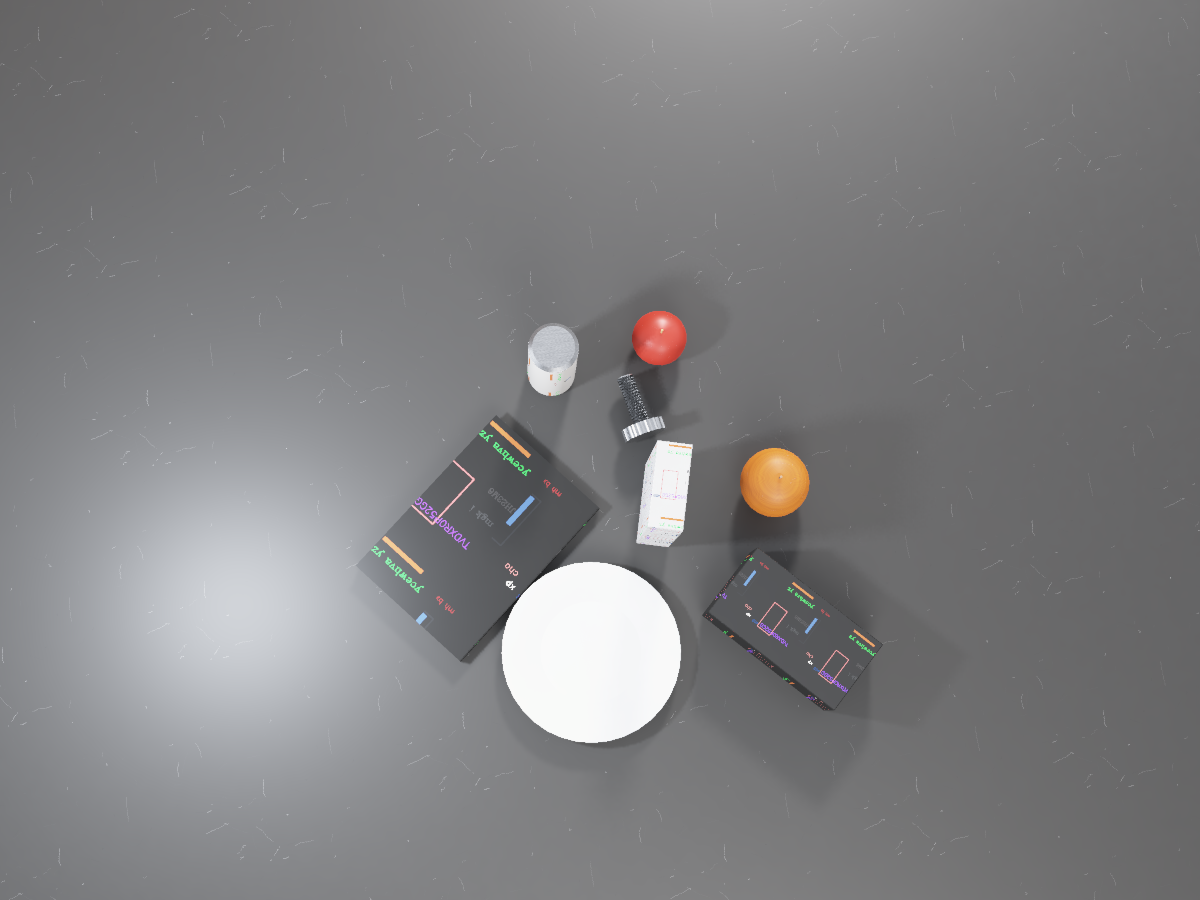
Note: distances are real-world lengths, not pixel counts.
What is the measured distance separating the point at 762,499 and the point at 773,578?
0.283 ft

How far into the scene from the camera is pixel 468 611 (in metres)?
1.724

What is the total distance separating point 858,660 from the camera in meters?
1.691

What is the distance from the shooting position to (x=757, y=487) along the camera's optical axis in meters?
1.715

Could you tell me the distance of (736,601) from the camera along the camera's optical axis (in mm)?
1695

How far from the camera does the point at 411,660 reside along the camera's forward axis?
1729 millimetres

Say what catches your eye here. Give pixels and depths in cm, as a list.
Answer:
- box [664, 494]: 160.7 cm

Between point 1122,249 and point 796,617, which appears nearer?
point 796,617

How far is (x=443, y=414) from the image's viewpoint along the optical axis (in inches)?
69.85

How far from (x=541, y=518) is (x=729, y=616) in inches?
9.15

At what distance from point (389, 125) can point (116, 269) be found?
34.8 cm

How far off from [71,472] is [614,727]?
656 mm

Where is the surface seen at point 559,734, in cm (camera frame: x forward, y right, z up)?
(170.6, -4.3, -30.5)

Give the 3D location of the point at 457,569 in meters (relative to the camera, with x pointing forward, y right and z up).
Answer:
(1.731, -0.155, -0.130)

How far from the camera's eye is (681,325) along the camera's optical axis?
1759mm

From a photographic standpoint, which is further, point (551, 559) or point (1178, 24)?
point (1178, 24)

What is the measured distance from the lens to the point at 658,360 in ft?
5.761
